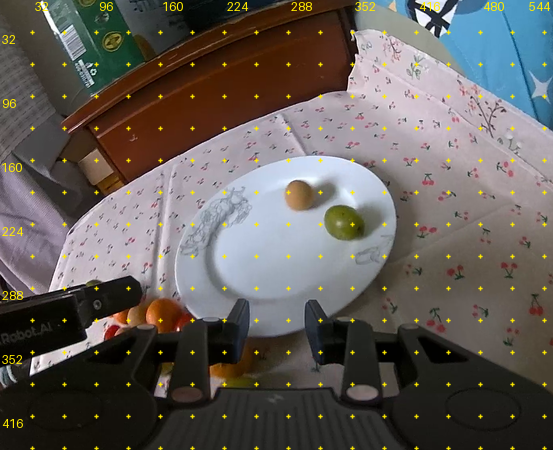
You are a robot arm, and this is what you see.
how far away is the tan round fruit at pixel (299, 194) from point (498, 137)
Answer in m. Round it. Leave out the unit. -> 0.19
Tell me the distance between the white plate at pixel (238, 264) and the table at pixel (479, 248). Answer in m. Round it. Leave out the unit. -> 0.20
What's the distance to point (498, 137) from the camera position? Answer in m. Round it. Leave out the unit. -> 0.19
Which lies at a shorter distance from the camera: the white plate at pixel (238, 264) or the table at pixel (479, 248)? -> table
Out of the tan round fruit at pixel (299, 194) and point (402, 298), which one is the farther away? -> tan round fruit at pixel (299, 194)
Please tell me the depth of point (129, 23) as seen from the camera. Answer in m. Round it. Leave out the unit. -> 0.31
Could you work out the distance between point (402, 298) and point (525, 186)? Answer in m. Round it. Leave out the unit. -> 0.14
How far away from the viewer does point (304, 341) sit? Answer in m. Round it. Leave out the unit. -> 0.19
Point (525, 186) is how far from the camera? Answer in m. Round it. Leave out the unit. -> 0.18
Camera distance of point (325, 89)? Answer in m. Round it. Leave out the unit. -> 0.43
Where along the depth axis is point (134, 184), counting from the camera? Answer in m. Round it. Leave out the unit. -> 0.45
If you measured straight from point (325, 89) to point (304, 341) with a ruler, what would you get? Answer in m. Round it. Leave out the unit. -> 0.38
